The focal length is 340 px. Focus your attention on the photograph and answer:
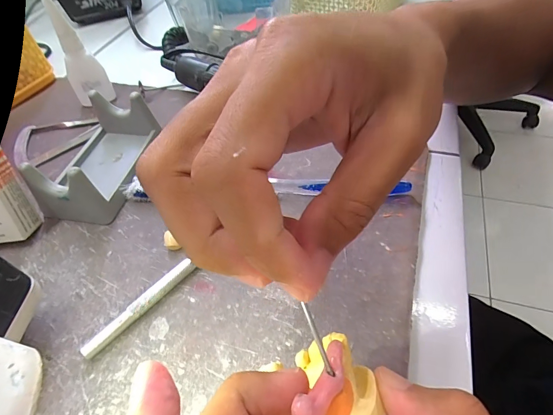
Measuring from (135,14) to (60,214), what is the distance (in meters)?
0.366

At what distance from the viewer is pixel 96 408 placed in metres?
0.158

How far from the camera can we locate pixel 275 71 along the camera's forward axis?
90mm

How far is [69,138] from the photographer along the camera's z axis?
0.962 ft

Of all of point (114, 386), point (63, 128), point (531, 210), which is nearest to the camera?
point (114, 386)

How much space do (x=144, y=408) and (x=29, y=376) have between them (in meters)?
0.025

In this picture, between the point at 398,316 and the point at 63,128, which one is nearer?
the point at 398,316

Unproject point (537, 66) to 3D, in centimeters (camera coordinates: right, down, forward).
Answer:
(20.2, -10.9, 26.4)

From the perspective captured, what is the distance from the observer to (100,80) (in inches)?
12.43

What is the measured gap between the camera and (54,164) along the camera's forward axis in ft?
0.899

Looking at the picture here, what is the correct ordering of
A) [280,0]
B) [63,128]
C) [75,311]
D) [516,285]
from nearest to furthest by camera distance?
[75,311]
[63,128]
[280,0]
[516,285]

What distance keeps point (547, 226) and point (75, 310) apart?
4.538 feet

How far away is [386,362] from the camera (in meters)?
0.163

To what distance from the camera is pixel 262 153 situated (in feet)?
0.284

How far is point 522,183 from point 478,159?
6.25 inches

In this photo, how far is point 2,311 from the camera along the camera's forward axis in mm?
151

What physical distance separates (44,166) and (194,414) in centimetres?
22.9

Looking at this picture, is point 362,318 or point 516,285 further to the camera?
point 516,285

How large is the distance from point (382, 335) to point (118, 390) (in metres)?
0.130

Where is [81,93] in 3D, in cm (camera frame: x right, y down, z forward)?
(-18.0, -10.5, 31.5)

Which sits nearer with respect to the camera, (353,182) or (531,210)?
(353,182)

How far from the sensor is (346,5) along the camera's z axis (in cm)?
34.5

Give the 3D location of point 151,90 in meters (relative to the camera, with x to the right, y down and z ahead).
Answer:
(-0.120, -0.112, 0.329)
